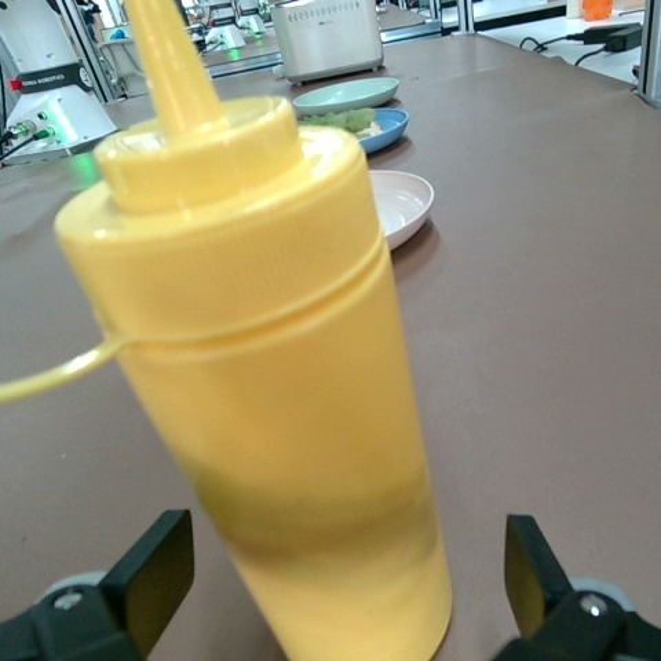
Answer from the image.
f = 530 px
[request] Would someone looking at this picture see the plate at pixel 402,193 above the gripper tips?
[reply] Yes.
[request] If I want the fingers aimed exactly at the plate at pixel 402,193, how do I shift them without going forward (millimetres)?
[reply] Lining the jaws up with the plate at pixel 402,193 requires a translation of 28 millimeters to the right and 152 millimeters up.
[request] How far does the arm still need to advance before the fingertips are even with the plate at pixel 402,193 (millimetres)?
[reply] The axial distance from the jaws to the plate at pixel 402,193 is 371 millimeters.
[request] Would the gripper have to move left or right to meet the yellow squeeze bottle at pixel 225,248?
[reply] Relative to the end effector, the yellow squeeze bottle falls on the left.
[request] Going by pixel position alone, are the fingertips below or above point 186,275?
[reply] In the photo, the fingertips are below point 186,275.
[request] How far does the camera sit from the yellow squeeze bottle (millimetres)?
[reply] The estimated depth of the yellow squeeze bottle from the camera is 83 millimeters.
